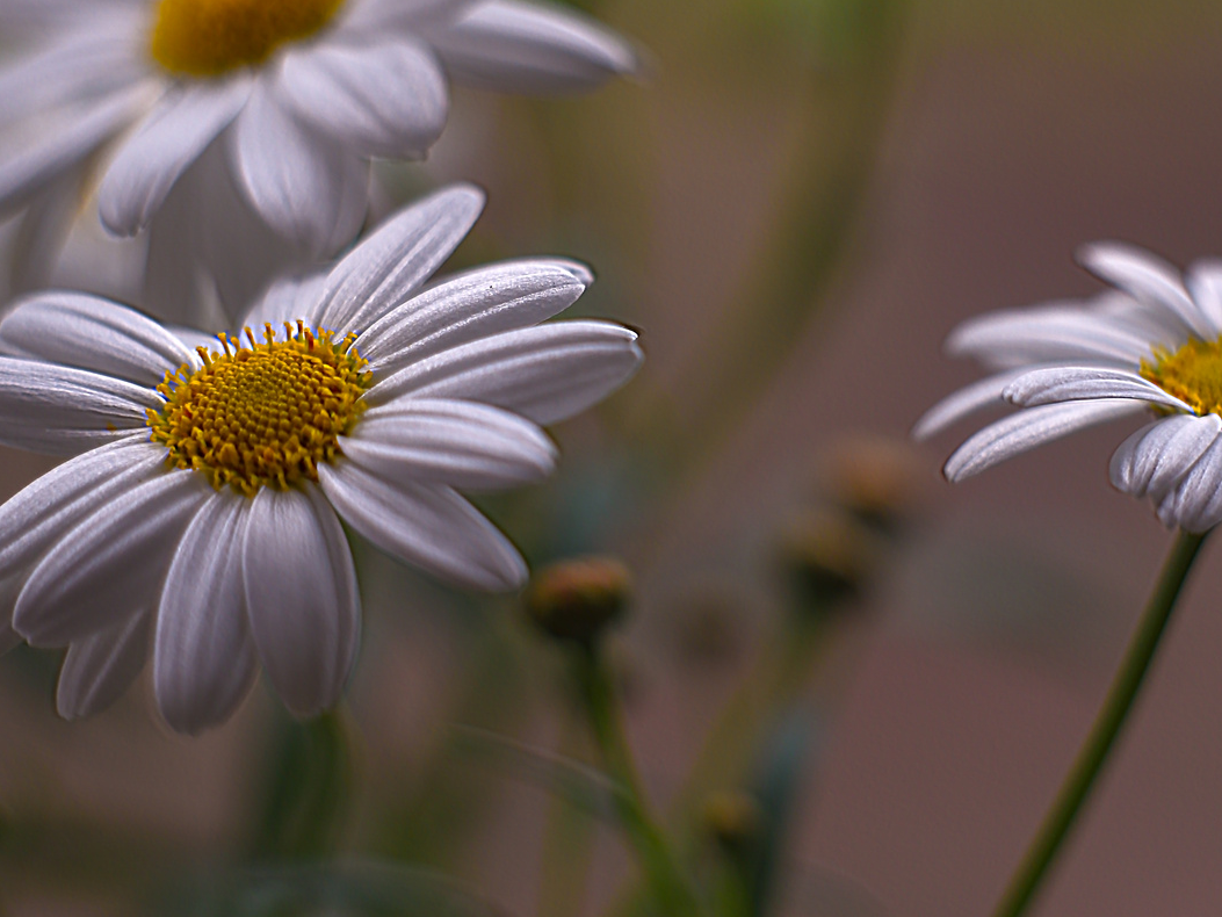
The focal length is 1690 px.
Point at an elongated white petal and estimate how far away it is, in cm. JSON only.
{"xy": [525, 370], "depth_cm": 8.5}
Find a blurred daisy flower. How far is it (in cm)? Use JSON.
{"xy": [269, 59], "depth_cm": 11.3}
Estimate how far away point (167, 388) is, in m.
0.092
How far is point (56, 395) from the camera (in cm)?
9.1
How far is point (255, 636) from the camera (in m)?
0.080
